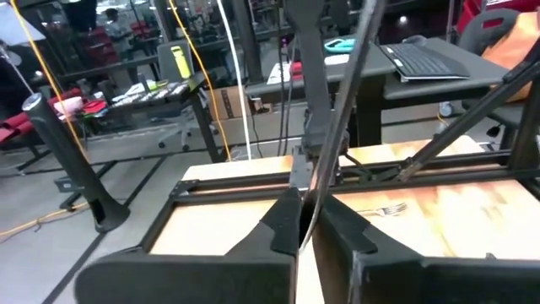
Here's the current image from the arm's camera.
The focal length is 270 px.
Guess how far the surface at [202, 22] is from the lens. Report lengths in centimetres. Maybe 327.0 cm.
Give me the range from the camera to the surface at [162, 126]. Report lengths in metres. The camera is 3.814 m from the surface at [162, 126].
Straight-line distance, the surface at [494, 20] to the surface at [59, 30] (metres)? Somewhere around 4.368 m.
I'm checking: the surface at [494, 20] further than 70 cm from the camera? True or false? true
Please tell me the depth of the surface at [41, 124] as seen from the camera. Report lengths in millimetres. It's 1742 mm away.
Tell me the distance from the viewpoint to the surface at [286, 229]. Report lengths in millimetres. Its depth is about 70 mm.
